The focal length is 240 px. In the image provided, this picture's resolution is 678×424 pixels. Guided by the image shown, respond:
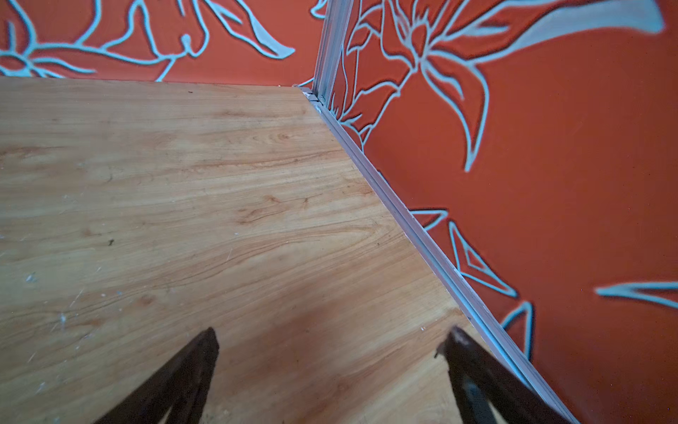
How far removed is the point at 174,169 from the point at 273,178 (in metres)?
0.11

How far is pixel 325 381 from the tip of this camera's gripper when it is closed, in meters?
0.11

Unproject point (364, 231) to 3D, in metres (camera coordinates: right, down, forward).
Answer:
(0.039, 0.029, 0.279)

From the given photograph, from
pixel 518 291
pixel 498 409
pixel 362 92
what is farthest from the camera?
pixel 362 92

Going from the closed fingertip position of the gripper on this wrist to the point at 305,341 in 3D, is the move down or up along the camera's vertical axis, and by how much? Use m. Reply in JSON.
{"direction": "down", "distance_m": 0.051}

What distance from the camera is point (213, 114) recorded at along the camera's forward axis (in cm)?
35.1

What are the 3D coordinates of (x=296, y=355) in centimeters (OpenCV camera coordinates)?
(-2.7, 10.8, 18.2)

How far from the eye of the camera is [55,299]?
167mm

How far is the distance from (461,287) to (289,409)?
26.5 cm

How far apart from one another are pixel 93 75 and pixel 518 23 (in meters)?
0.56

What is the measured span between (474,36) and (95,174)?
1.407 ft

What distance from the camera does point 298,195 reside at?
28.9 cm

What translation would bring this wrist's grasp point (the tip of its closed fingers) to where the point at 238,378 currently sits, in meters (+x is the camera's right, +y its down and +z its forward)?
(-0.063, 0.062, 0.070)

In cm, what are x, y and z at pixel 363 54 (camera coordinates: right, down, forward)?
(5.8, -25.4, 42.7)

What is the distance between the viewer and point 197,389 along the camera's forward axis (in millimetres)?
82

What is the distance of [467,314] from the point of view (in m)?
0.25

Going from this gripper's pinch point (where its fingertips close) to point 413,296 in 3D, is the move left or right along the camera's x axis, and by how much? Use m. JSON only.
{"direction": "right", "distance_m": 0.084}

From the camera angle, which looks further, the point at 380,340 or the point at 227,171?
the point at 227,171

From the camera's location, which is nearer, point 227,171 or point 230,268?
point 230,268

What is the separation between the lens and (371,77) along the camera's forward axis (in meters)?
0.42

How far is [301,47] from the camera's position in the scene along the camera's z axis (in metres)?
0.47

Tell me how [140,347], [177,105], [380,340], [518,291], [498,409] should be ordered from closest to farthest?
[498,409] → [140,347] → [380,340] → [518,291] → [177,105]

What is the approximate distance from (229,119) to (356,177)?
0.671ft

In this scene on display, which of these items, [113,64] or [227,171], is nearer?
[227,171]

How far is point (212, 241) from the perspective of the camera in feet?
0.74

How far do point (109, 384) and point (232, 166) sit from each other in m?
0.21

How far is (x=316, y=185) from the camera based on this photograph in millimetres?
310
